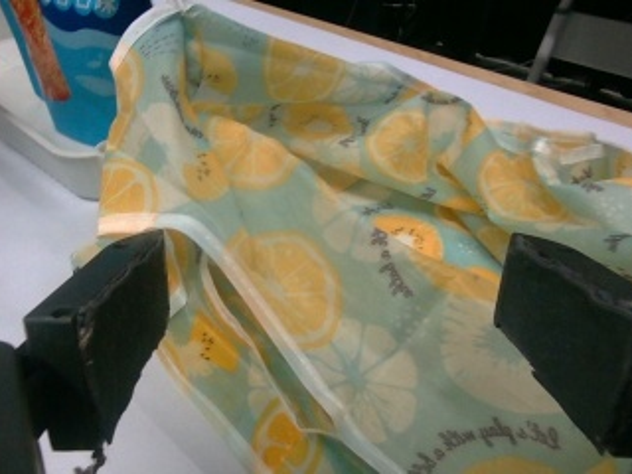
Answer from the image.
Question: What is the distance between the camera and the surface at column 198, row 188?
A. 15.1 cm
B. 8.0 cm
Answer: A.

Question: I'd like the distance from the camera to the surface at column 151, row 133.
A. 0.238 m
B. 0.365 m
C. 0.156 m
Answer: C.

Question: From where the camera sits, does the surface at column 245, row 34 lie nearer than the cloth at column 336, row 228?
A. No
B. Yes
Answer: A.

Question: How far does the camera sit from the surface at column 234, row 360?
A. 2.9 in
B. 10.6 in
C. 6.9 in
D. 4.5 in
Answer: C.

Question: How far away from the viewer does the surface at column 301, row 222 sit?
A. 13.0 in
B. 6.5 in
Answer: B.

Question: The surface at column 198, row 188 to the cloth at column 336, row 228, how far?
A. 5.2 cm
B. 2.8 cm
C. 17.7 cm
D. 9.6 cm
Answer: A.

